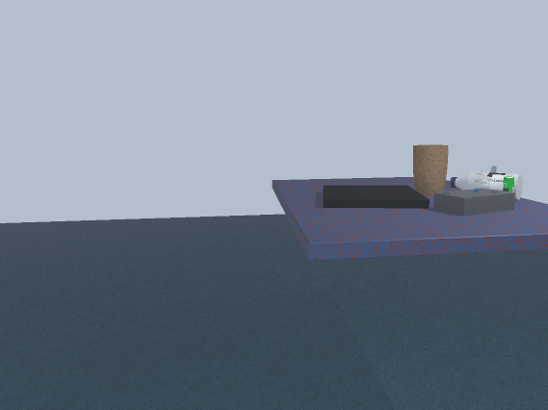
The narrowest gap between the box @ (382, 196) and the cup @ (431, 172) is 0.015 m.
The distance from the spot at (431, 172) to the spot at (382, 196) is 0.213 m.
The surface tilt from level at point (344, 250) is 90 degrees.
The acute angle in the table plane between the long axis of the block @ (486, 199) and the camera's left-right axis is 23 degrees.
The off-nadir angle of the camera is 80 degrees.
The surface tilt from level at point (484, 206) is 90 degrees.
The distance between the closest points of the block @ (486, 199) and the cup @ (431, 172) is 0.138 m.
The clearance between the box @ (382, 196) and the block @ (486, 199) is 0.015 m.
